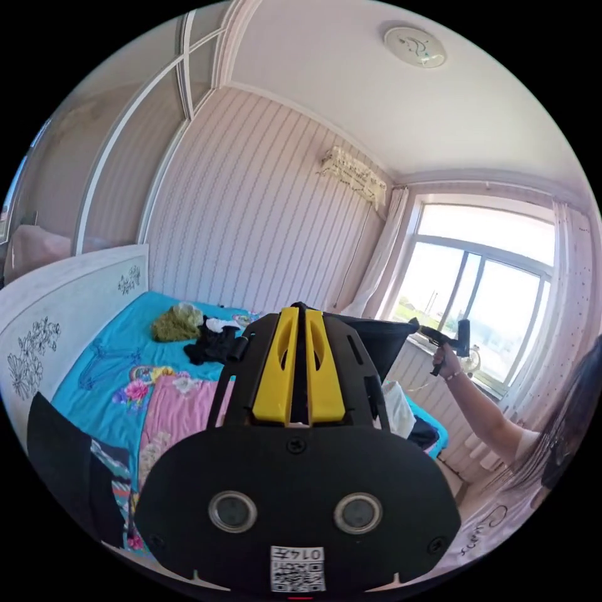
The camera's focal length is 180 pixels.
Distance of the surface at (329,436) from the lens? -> roughly 4.8 centimetres
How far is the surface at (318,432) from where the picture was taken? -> roughly 5.0 centimetres
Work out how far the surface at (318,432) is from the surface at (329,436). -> roughly 0.4 centimetres
